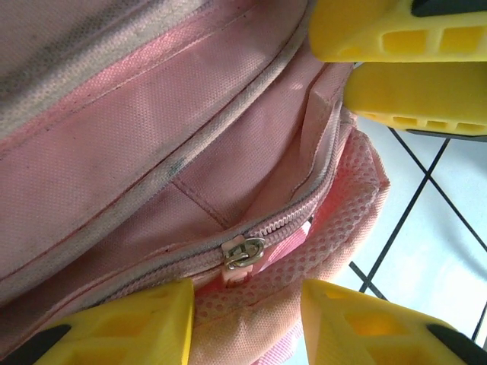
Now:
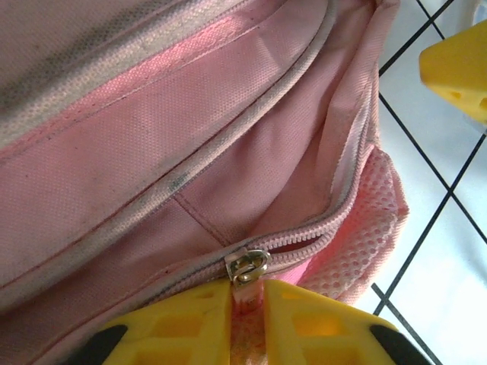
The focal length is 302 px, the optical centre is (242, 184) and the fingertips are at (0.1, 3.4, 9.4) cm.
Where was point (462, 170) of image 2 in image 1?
[438, 154]
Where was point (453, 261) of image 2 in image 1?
[432, 243]
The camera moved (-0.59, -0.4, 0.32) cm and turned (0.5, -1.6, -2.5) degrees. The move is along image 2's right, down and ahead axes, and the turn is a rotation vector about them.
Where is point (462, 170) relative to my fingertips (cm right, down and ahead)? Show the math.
Same point in image 1: (438, 154)
Lens distortion: small
With the camera's turn undone = (438, 154) rotated by (-0.5, 1.6, 2.5) degrees = (451, 165)
Shift in x = 451 - 462 = -11 px
Pixels from centre = 451 - 242 = 209 px
Depth = (focal length × move right - pixels from centre × move ahead) / shift = (302 × (-0.59) - 209 × 0.32) / (-11) = (-178.18 - 66.88) / (-11) = -245.06 / (-11) = 22.3 cm
Right of the camera ≈ 16.5 cm
Down from the camera ≈ -1.0 cm
From the fingertips = (right, down, depth) - fingertips = (16.5, -1.0, 22.3) - (0.1, 3.4, 9.4) = (16.4, -4.4, 12.9) cm
Between the fingers? no
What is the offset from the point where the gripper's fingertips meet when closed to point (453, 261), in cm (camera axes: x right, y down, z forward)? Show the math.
Same point in image 1: (432, 243)
Lens distortion: small, but there's too little parallax to triangulate reliably
Depth ≈ 21.0 cm
Right of the camera ≈ 14.9 cm
Down from the camera ≈ 5.4 cm
From the fingertips = (right, down, depth) - fingertips = (14.9, 5.4, 21.0) - (0.1, 3.4, 9.4) = (14.8, 2.0, 11.6) cm
Between the fingers? no
